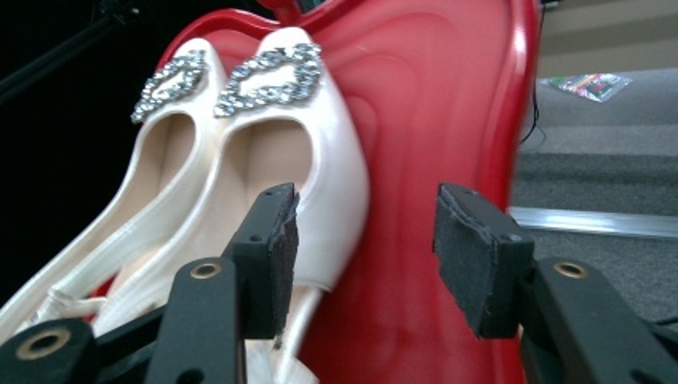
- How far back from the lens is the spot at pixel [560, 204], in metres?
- 1.32 metres
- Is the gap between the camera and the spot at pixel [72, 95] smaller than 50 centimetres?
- No
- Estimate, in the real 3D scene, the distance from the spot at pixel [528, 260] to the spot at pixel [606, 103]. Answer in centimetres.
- 198 centimetres
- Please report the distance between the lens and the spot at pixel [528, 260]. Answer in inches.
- 3 inches
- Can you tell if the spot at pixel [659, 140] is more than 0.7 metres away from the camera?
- Yes
